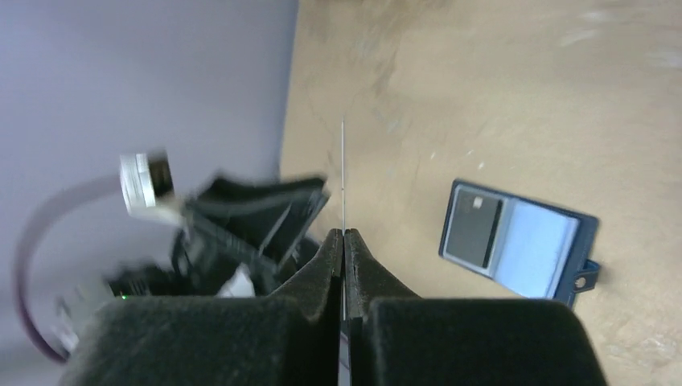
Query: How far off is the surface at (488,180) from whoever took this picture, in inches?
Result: approximately 16 inches
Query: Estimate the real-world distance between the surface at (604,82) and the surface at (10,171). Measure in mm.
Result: approximately 820 millimeters
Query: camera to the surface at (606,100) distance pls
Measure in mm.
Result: approximately 309 millimeters
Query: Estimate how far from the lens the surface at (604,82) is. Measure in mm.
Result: approximately 309 millimeters
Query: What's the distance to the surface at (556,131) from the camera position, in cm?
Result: approximately 34 centimeters
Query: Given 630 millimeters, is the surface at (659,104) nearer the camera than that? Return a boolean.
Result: true
